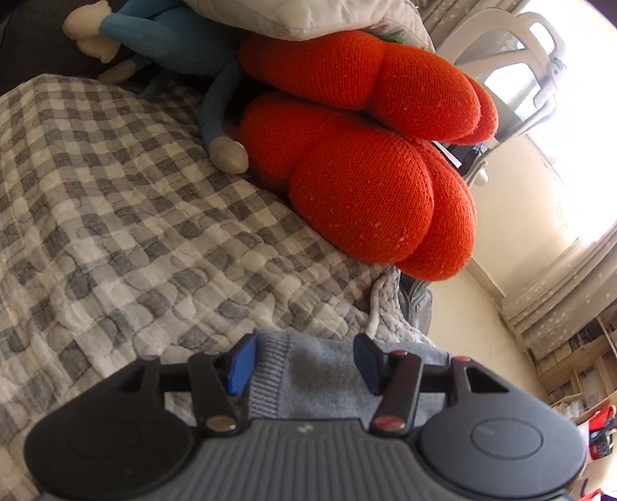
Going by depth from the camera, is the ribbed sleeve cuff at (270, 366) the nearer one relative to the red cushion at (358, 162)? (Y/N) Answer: Y
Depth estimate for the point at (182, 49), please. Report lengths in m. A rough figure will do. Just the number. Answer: 0.25
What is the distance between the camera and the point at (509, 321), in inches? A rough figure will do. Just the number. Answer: 69
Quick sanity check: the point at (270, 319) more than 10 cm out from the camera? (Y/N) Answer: Y
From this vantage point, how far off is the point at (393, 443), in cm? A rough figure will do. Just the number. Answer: 5
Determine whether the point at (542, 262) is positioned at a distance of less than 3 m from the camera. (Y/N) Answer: Y
